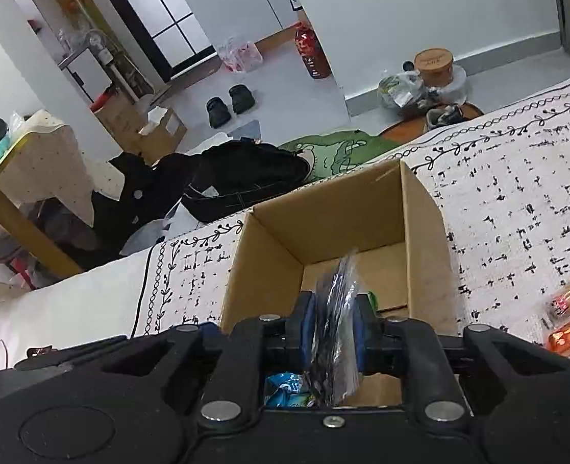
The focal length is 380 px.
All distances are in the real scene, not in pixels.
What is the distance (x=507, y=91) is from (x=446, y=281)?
116.1cm

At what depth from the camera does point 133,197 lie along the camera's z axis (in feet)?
4.66

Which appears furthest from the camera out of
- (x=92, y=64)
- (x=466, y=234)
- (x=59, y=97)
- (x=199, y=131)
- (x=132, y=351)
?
(x=92, y=64)

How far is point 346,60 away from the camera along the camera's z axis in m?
1.27

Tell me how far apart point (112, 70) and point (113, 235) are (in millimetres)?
1933

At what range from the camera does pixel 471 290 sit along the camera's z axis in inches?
11.36

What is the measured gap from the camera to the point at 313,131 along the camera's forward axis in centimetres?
144.1

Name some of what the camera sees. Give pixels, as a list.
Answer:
- dark clear-plastic snack packet (336, 322)

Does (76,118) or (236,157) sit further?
(76,118)

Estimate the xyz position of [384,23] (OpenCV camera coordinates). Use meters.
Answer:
(0.328, -0.721, 1.142)

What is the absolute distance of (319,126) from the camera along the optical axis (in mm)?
1444

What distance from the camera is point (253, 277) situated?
333mm

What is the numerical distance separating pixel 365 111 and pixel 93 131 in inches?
49.57

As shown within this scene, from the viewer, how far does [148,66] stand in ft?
9.49

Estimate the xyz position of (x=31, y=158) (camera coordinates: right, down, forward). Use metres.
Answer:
(-0.734, -0.193, 0.900)

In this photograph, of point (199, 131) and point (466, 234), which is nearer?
point (466, 234)

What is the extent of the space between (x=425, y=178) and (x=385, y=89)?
2.856ft

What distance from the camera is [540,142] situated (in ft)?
1.06
